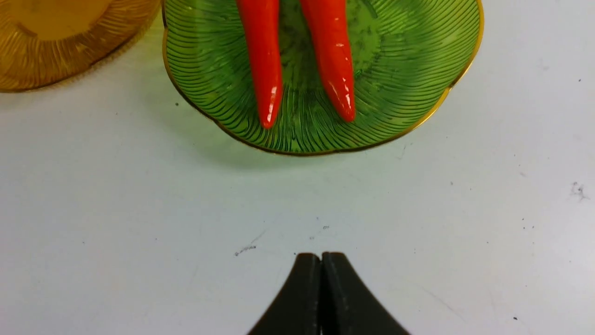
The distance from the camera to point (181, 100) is 36 centimetres.
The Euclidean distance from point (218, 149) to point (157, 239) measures 9 centimetres.
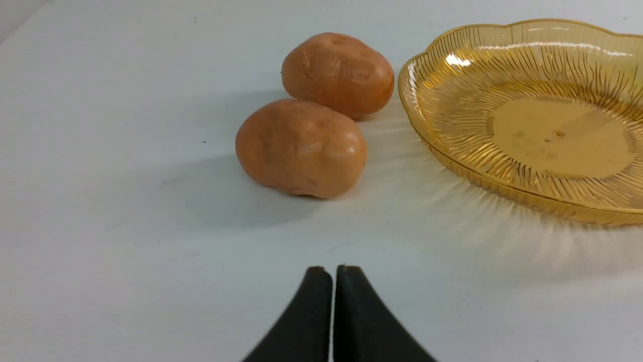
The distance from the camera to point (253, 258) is 28 centimetres.
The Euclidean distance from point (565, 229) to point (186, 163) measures 27 centimetres.
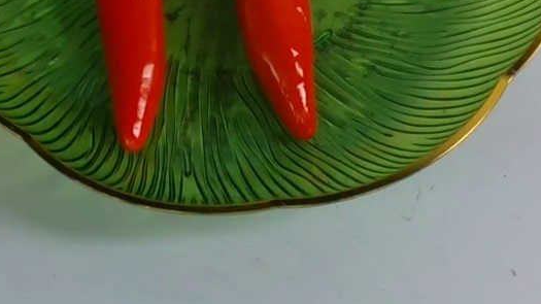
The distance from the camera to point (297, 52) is 36 centimetres.
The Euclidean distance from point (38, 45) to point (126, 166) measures 7 centimetres.
